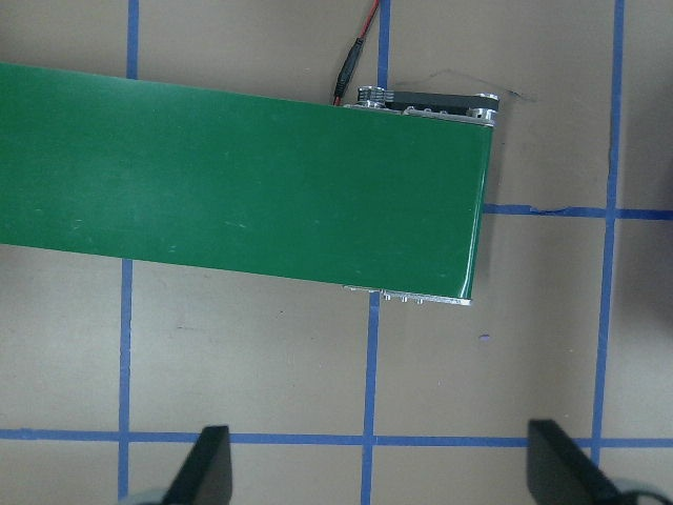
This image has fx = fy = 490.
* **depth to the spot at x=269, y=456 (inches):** 19.5
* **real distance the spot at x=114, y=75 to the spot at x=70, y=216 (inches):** 6.1
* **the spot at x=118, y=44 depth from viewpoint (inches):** 18.5
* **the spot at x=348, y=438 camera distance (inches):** 19.6
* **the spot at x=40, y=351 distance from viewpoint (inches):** 18.9
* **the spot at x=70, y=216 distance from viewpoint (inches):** 16.1
